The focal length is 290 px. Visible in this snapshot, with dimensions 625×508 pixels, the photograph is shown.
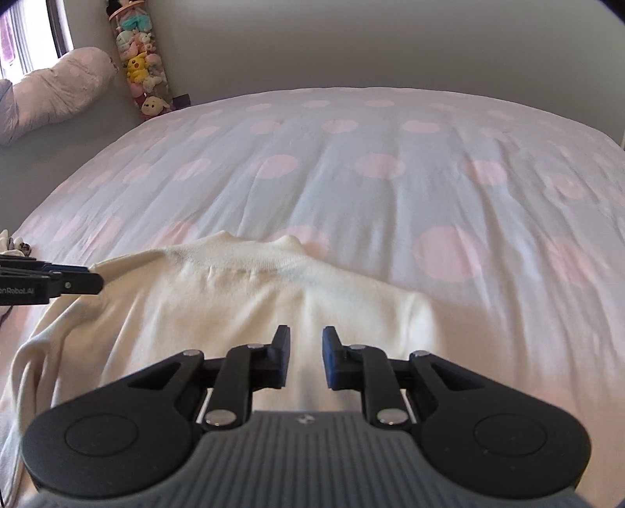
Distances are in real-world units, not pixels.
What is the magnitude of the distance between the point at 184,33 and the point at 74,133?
2.962 ft

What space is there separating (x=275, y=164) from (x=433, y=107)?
40.1cm

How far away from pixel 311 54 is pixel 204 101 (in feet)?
2.626

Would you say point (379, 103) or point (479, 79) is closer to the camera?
point (379, 103)

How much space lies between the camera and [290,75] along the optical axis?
4.602 ft

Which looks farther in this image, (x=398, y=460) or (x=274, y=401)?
(x=274, y=401)

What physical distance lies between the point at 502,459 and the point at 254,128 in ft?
1.978

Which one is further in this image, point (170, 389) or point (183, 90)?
point (183, 90)

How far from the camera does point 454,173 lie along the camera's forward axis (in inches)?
12.94

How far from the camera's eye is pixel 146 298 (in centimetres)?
25.1

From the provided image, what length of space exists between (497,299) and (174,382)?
226mm

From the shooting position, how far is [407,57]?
3.783ft

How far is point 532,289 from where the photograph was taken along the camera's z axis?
193 mm

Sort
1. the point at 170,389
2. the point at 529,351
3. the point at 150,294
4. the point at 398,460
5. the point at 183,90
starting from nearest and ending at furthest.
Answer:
the point at 398,460 → the point at 170,389 → the point at 529,351 → the point at 150,294 → the point at 183,90

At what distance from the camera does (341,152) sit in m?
0.404

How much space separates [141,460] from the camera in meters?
0.039

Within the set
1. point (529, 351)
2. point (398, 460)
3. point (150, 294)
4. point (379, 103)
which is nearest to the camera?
point (398, 460)

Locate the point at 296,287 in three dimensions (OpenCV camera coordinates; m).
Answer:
(-0.008, 0.020, 0.237)

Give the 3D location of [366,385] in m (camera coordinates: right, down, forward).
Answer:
(0.016, 0.032, 0.072)

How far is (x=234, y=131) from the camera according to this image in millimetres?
543

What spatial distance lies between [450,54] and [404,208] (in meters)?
1.400

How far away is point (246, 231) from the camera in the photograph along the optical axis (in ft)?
0.986

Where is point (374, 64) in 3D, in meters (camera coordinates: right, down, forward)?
(0.350, -1.027, 1.236)
